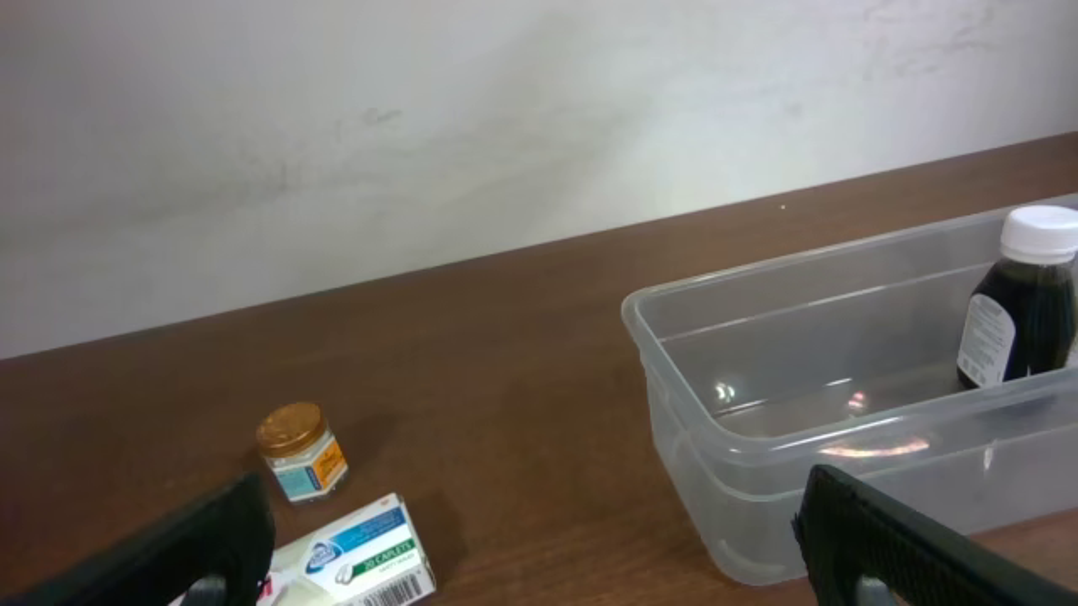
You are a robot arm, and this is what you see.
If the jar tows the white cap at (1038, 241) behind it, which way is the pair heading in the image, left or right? Left.
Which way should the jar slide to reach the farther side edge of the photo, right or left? Right.
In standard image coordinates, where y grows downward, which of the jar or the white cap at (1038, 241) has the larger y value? The jar.
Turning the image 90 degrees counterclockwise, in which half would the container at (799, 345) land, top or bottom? Top.
